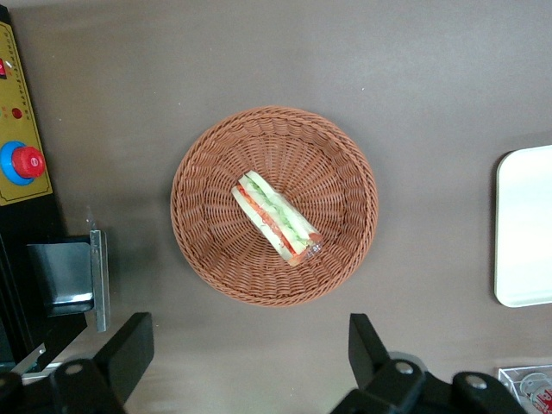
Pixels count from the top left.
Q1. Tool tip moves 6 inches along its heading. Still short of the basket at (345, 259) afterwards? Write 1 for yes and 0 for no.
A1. 1

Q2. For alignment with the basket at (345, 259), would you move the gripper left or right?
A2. right

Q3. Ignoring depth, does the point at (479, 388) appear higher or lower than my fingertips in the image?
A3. lower

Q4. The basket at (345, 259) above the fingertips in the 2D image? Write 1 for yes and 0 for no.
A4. 1

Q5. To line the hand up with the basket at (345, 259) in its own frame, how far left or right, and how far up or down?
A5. 4.5 inches to the right, 2.9 inches down

